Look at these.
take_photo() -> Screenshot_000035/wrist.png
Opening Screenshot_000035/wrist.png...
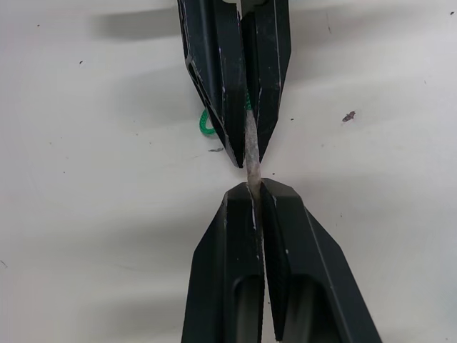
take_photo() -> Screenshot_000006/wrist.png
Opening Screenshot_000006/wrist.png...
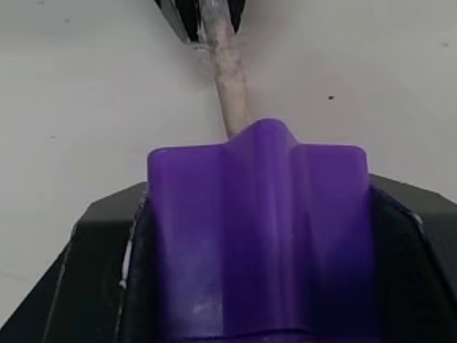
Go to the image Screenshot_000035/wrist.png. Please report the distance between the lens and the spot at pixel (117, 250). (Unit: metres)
About 0.109 meters.
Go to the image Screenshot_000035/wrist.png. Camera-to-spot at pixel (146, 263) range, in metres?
About 0.109 meters.
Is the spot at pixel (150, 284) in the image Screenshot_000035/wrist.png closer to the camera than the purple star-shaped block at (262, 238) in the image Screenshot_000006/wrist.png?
No.
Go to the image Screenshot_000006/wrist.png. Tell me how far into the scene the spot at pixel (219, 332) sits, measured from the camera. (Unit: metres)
About 0.080 meters.
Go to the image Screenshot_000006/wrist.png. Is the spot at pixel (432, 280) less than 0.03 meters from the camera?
No.
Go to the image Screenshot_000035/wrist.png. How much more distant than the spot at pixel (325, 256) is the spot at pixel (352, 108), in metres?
About 0.063 meters.
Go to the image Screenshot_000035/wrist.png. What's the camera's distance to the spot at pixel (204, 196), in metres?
About 0.115 meters.
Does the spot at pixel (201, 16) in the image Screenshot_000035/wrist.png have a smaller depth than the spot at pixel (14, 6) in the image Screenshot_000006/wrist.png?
Yes.
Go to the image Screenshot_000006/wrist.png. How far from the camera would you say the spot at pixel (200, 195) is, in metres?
About 0.087 meters.
